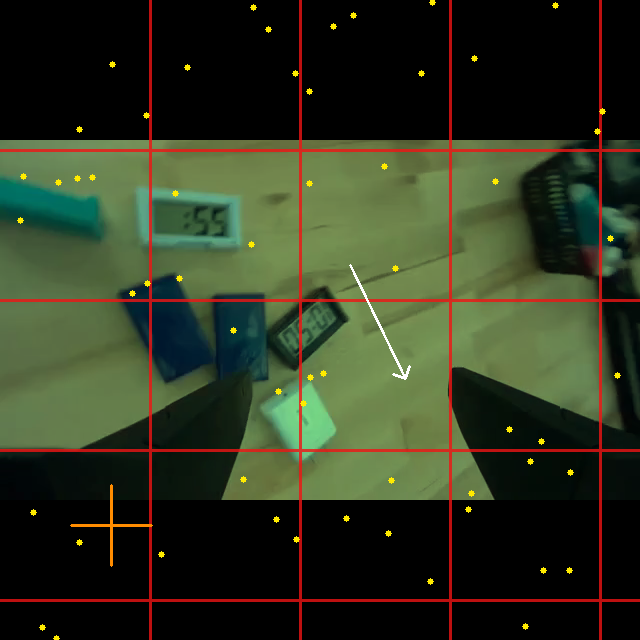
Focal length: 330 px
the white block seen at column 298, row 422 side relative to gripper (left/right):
Left.
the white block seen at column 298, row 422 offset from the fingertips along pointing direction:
8.6 centimeters.
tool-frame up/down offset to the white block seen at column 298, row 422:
Down 8.3 centimeters.
